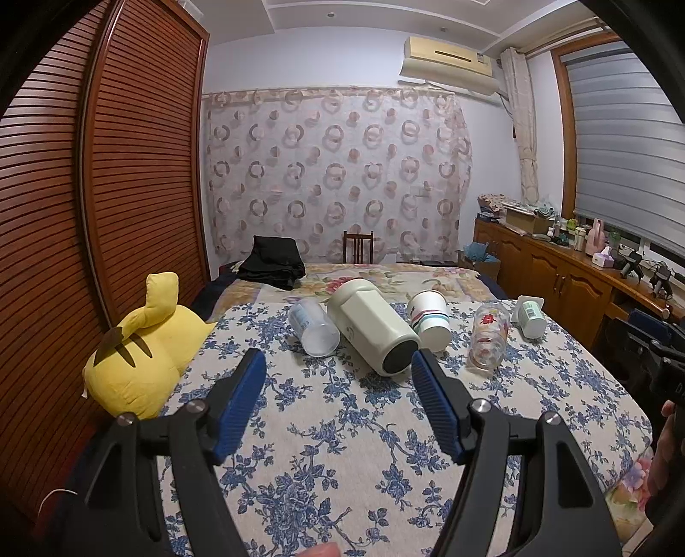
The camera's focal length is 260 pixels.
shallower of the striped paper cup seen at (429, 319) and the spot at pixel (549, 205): striped paper cup seen at (429, 319)
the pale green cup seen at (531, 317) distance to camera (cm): 36.7
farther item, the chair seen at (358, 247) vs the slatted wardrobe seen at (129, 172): chair
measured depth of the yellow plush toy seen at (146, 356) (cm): 46.6
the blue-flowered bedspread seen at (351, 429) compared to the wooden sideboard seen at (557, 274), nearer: blue-flowered bedspread
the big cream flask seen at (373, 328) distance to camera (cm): 31.4
